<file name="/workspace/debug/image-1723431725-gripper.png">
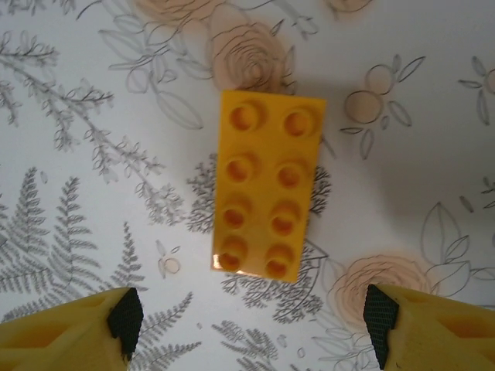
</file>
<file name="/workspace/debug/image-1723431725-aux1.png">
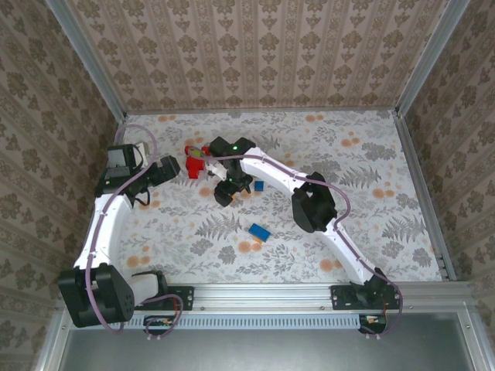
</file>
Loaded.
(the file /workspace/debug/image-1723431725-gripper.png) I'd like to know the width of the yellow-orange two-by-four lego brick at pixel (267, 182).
1.2 inches.
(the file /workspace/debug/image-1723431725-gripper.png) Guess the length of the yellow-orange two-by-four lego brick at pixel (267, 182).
2.4 inches.
